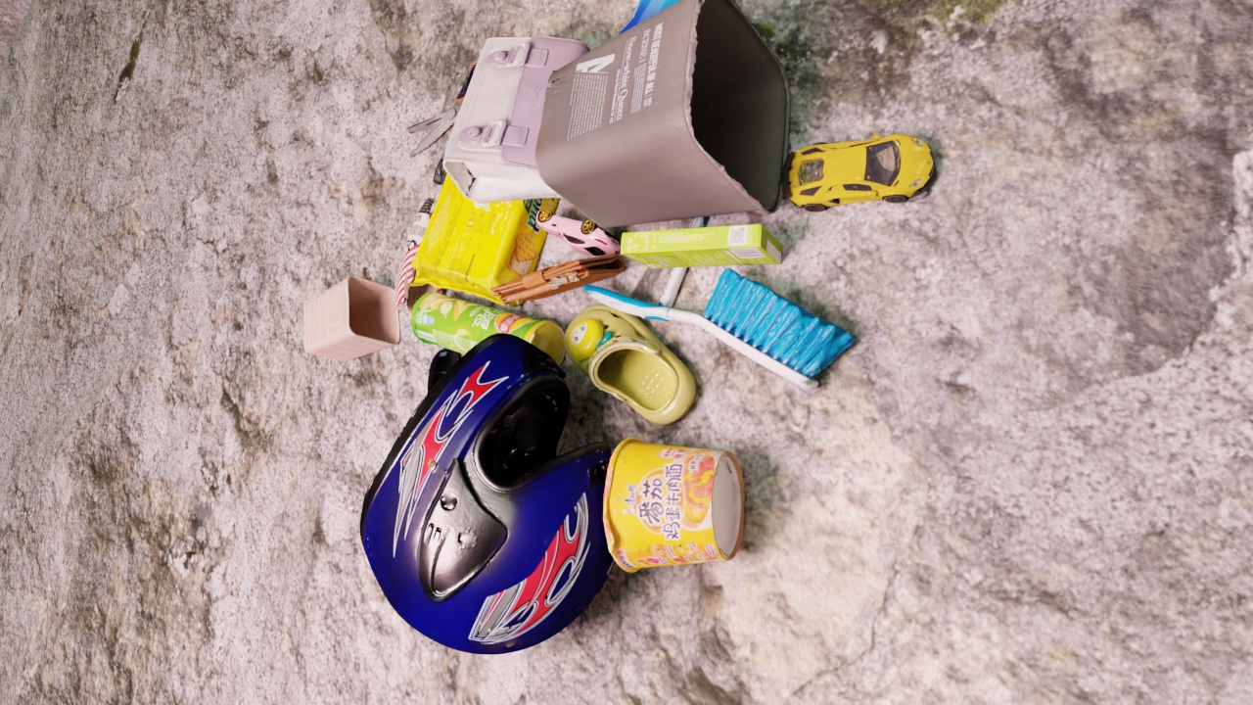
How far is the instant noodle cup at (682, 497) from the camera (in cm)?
91.2
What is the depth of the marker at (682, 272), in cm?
103.3
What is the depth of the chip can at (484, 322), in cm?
114.2
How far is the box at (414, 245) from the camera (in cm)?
124.9
